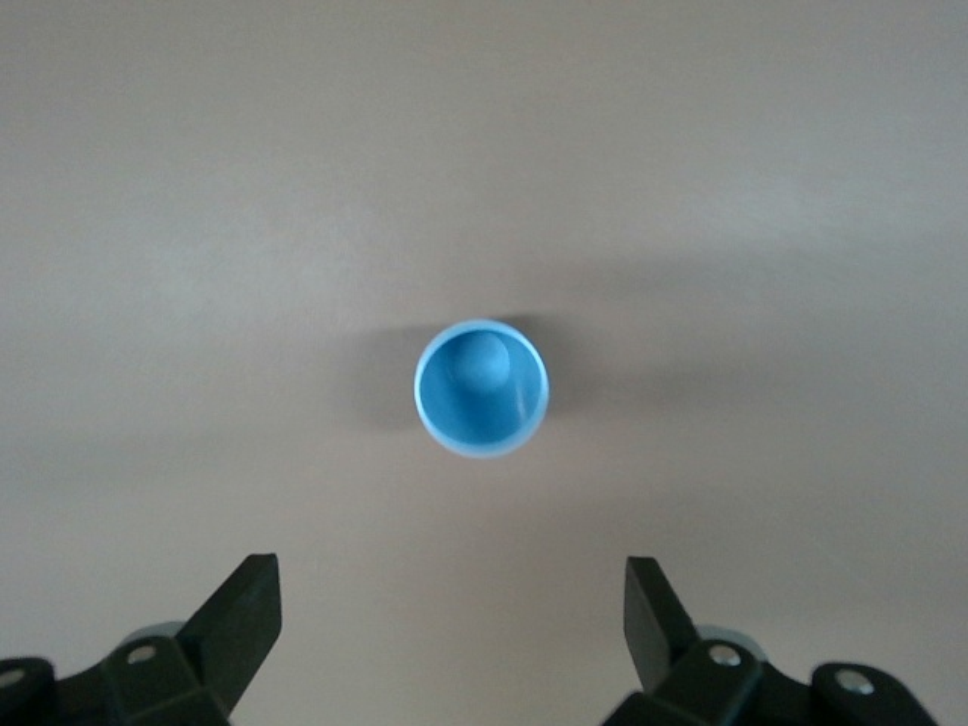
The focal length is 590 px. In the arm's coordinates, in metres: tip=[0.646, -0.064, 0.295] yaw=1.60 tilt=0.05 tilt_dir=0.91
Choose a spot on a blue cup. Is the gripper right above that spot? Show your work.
Blue cup: at (481, 389)
Where the gripper would land: (458, 439)
Gap right in the image ≈ 0.016 m
Gap up in the image ≈ 0.014 m
Image right, in the arm's axes = (cos(yaw), sin(yaw)) = (cos(1.60), sin(1.60)) = (-0.029, 1.000)
Image up, in the arm's axes = (-sin(yaw), cos(yaw)) = (-1.000, -0.029)
Move = gap right × image right + gap up × image up = 0.016 × (-0.029, 1.000) + 0.014 × (-1.000, -0.029) = (-0.014, 0.016) m
Target = tip + move = (0.646, -0.064) + (-0.014, 0.016) = (0.632, -0.048) m
Distance to move = √((-0.014)² + 0.016²) = 0.021 m
Lined up (within 0.02 m)? 0.021 ≥ 0.02, so no
